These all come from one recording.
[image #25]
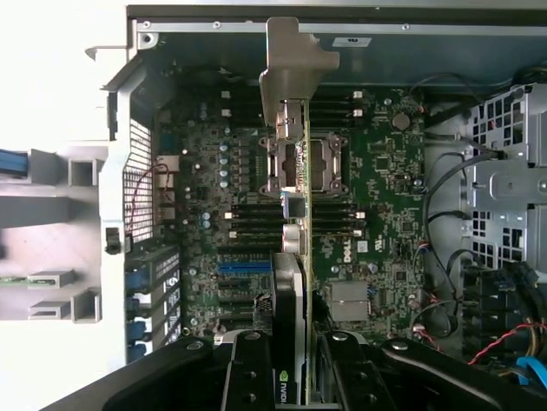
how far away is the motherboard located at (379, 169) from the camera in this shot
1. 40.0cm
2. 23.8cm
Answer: 1
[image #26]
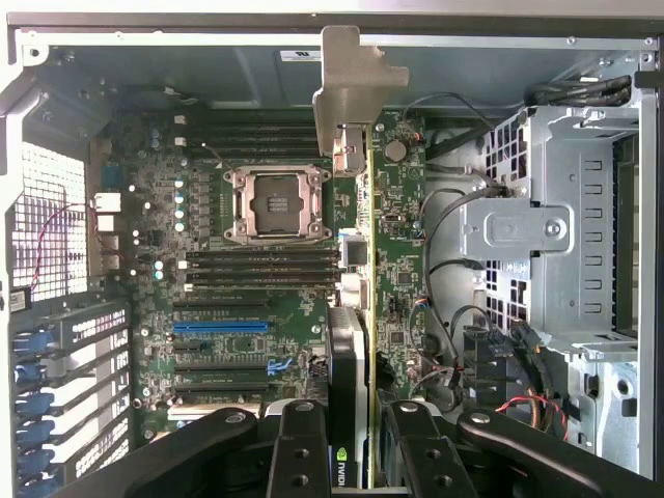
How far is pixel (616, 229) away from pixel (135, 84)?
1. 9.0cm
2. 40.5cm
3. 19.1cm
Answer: 2
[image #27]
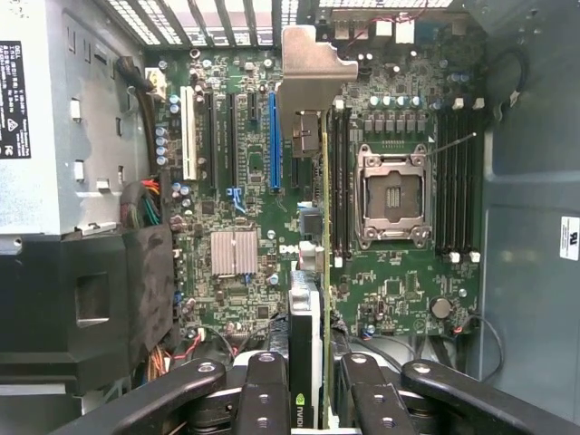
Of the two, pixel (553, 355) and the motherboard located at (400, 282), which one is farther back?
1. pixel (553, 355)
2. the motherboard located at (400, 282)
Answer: 2
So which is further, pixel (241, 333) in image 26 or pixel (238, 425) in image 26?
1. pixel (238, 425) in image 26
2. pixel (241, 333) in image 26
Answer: 2
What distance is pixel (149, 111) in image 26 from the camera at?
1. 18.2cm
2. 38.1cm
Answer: 2
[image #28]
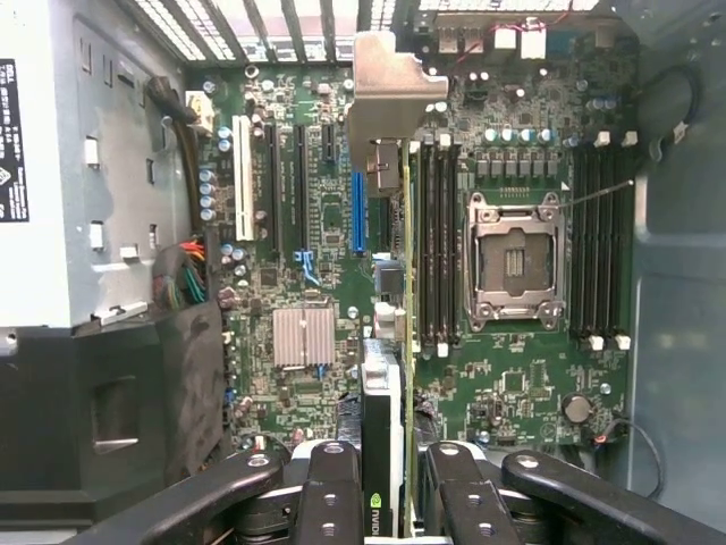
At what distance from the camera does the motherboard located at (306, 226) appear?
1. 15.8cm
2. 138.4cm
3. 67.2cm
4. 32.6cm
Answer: 4
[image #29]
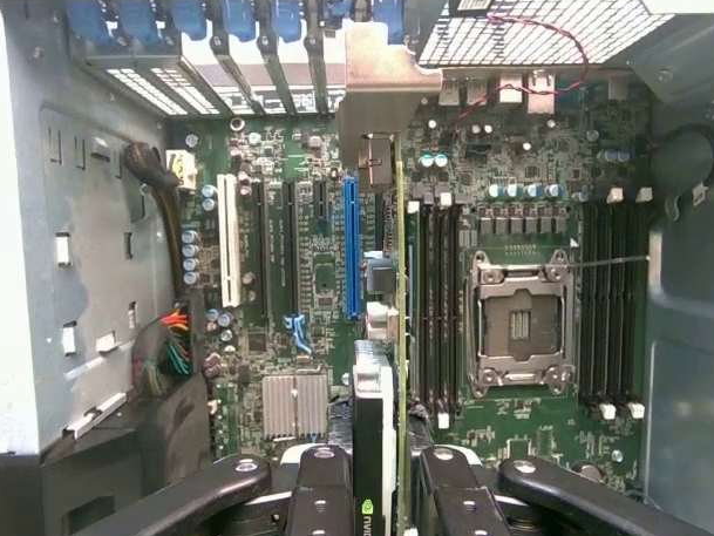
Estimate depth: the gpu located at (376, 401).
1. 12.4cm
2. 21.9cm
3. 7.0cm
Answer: 1
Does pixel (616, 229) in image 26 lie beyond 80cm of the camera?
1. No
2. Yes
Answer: 1
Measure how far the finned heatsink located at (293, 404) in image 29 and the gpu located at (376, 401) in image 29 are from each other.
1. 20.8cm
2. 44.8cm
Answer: 1
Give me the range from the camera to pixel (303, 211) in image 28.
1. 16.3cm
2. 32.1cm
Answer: 2
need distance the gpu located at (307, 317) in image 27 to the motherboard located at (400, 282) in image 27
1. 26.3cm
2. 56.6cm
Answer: 1
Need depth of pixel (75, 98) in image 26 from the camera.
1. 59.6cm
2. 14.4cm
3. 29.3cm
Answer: 3
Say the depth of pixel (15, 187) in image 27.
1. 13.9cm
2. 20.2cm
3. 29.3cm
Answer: 2
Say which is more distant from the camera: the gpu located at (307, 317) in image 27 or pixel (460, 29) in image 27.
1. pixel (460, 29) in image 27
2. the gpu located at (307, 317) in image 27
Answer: 1
